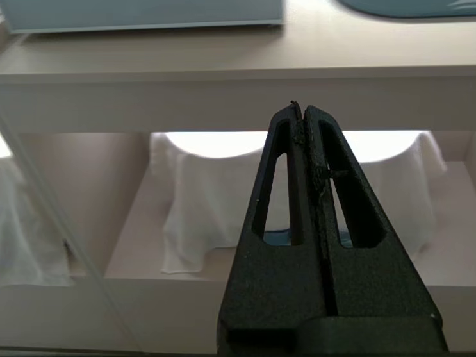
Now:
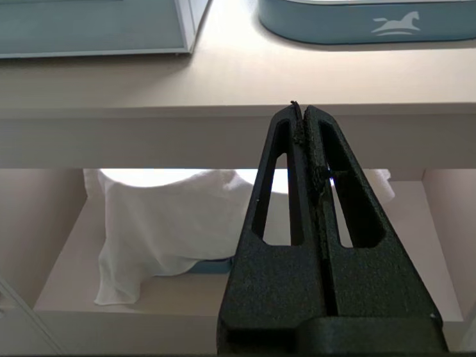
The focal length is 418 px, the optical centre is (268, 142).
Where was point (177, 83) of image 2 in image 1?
[274, 51]
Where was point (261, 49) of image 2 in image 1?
[345, 21]
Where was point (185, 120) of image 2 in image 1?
[287, 82]
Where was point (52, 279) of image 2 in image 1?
[118, 251]
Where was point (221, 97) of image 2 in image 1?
[321, 61]
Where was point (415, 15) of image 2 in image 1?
out of view
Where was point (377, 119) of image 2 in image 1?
[462, 81]
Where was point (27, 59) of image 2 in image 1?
[130, 32]
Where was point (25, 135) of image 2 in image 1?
[136, 98]
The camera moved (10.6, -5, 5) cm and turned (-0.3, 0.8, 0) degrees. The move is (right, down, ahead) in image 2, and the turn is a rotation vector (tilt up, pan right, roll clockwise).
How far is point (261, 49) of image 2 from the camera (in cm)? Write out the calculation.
Match in image 1: (345, 21)
Lens distortion: small
Corrected for the turn = (345, 21) rotated by (0.3, -0.8, 0) degrees = (339, 19)
Shift in x = 339 − 261 = 78 px
Pixels from centre = 339 − 268 = 71 px
Depth = (focal length × move right − pixels from centre × move ahead) ÷ shift = (418 × 10.6 − 71 × 5) ÷ 78 = (4430.8 − 355) ÷ 78 = 4075.8 ÷ 78 = 52.3 cm
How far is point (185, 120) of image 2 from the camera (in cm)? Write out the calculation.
Match in image 1: (287, 82)
Lens distortion: small
Corrected for the turn = (287, 82) rotated by (0.3, -0.8, 0) degrees = (281, 80)
Shift in x = 281 − 185 = 96 px
Pixels from centre = 281 − 268 = 13 px
Depth = (focal length × move right − pixels from centre × move ahead) ÷ shift = (418 × 10.6 − 13 × 5) ÷ 96 = (4430.8 − 65) ÷ 96 = 4365.8 ÷ 96 = 45.5 cm
